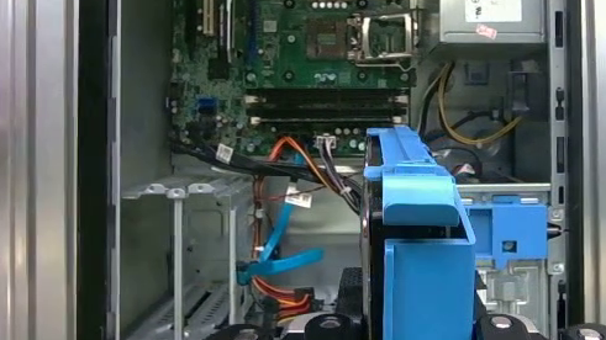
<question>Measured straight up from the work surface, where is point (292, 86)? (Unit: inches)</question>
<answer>0.8 inches</answer>
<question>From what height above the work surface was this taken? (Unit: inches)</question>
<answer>20.6 inches</answer>
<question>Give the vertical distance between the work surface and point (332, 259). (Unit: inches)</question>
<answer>0.0 inches</answer>
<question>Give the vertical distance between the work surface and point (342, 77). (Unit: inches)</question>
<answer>0.8 inches</answer>
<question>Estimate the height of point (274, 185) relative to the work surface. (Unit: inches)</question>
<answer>2.4 inches</answer>
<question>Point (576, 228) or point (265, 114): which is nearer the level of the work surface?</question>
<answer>point (265, 114)</answer>
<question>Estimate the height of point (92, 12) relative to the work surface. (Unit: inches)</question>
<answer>7.0 inches</answer>
